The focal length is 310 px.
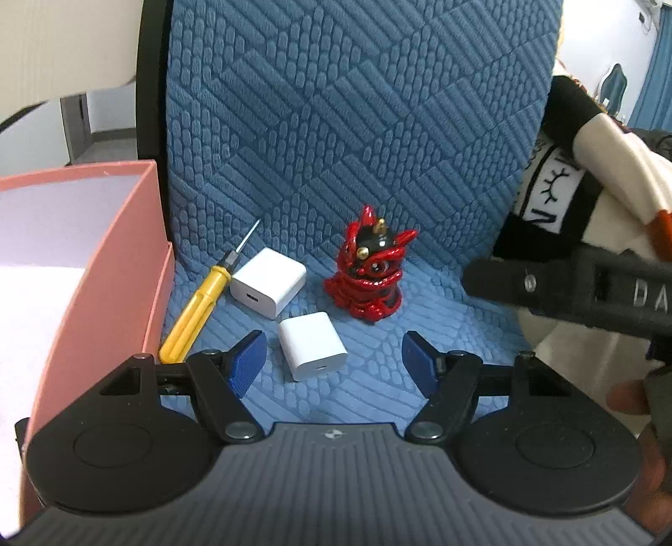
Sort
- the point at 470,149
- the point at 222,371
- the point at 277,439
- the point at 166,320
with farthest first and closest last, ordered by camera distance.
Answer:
the point at 470,149 → the point at 166,320 → the point at 222,371 → the point at 277,439

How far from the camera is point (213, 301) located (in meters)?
0.247

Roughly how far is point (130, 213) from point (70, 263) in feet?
0.575

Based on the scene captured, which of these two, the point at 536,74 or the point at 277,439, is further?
the point at 536,74

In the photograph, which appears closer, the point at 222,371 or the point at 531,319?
the point at 222,371

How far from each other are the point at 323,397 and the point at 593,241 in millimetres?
277

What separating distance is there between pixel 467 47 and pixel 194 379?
302 millimetres

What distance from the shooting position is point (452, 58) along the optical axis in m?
0.219

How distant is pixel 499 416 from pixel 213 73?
0.263m

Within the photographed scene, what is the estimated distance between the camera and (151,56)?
17.3 centimetres

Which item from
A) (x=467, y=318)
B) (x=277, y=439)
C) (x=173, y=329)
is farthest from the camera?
(x=467, y=318)

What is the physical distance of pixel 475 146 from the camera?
0.271 meters

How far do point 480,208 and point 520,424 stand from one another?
0.297 meters

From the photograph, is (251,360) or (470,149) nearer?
(251,360)

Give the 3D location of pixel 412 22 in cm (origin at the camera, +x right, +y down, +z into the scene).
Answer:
(6.3, -19.5, 19.7)

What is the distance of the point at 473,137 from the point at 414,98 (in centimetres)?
7.3

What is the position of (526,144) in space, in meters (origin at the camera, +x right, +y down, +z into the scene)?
(0.198, -0.123, 0.269)

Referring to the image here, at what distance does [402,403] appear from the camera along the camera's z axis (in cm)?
22.6

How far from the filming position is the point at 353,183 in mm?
284

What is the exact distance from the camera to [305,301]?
0.294 m

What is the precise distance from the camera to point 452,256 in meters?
0.349

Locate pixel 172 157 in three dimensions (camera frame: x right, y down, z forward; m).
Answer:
(-0.133, -0.086, 0.225)

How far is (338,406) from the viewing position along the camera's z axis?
218 mm
